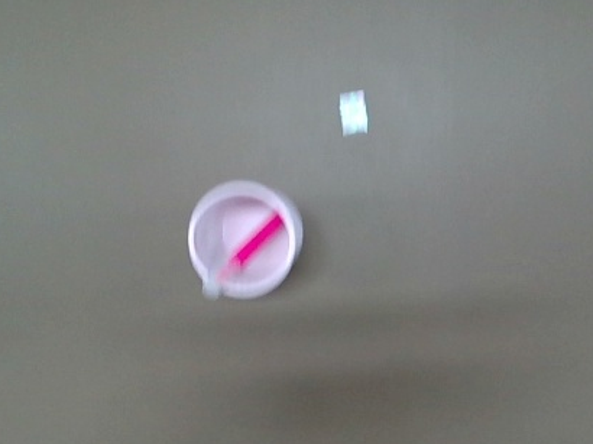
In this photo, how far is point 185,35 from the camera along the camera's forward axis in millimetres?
549

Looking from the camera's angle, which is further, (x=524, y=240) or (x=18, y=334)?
(x=18, y=334)

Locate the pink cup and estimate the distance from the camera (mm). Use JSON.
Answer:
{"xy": [242, 240], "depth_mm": 537}

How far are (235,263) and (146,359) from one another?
156 mm

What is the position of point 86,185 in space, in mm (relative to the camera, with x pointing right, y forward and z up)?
(-207, 573, 35)

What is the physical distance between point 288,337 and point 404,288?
0.415 ft

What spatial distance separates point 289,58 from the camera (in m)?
0.540

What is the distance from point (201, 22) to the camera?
546 millimetres

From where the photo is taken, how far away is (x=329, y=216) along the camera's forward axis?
0.549 m

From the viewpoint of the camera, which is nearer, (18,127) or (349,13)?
(349,13)

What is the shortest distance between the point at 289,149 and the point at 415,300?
7.55 inches

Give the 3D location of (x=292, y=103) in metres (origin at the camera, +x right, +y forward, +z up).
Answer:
(-0.003, 0.543, 0.112)

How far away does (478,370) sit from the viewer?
54.4 cm

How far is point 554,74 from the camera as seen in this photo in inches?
20.22

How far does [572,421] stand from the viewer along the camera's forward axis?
53.7 cm

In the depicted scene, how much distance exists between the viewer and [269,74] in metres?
0.543

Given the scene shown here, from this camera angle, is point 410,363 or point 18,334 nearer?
point 410,363

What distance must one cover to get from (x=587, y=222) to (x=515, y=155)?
3.77 inches
